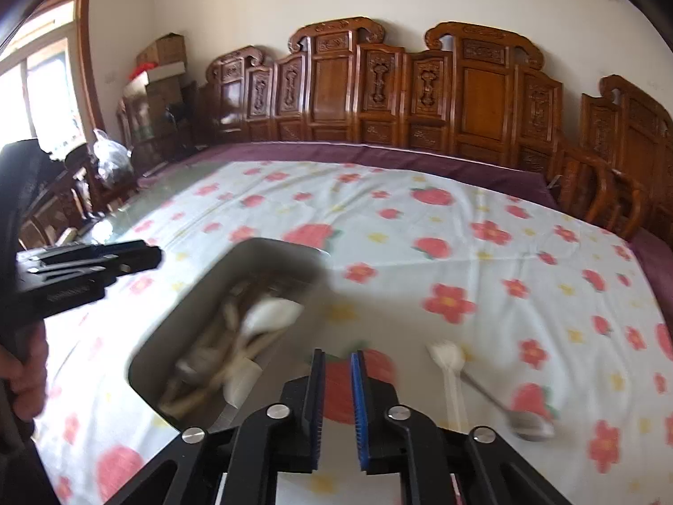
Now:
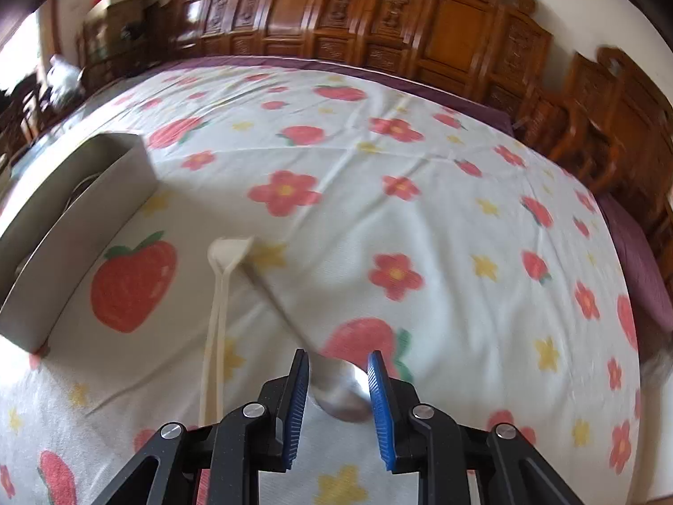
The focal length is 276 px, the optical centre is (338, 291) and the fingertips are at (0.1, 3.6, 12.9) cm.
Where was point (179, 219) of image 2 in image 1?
[377, 330]
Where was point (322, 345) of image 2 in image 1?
[509, 404]
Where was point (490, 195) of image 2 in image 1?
[565, 278]
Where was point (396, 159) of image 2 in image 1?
[504, 263]
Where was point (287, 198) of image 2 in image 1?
[453, 308]
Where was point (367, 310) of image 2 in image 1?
[524, 379]
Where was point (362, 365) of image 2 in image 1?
[531, 411]
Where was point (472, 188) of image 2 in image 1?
[554, 276]
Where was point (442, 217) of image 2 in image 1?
[545, 306]
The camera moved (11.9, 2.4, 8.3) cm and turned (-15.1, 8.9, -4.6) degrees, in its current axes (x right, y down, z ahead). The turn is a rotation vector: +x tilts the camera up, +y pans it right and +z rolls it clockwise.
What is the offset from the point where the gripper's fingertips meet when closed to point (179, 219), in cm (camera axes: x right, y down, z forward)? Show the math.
Match in image 1: (377, 330)
Lens distortion: too large to triangulate
Depth ~ 18.4 cm
Right of the camera ~ -12.4 cm
Down from the camera ~ -5.6 cm
Offset = (right, down, depth) - fingertips = (-12.4, -5.6, 18.4) - (0.1, 3.6, 12.9) = (-12.5, -9.2, 5.5) cm
If I closed now, would that point be between the fingertips? no
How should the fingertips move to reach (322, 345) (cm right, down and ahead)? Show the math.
Match in image 1: (509, 404)
Lens distortion: too large to triangulate
Depth ~ 14.8 cm
Right of the camera = (x - centre x) * depth / focal length = (322 - 338) * 14.8 / 276 = -0.9 cm
Down from the camera = (y - centre y) * depth / focal length = (345 - 291) * 14.8 / 276 = 2.9 cm
Offset = (right, down, depth) - fingertips = (-0.9, 2.9, 14.8) - (0.1, 3.6, 12.9) = (-1.0, -0.7, 1.9) cm
If I closed now, would that point be between the fingertips? no
